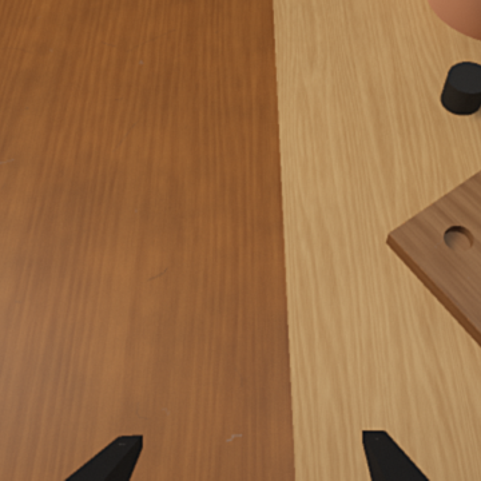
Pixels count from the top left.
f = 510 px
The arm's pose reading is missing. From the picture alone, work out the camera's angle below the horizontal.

62°

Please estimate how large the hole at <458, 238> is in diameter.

1.6 centimetres

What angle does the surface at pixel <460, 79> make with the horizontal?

0°

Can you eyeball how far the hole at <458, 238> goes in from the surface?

0.7 centimetres

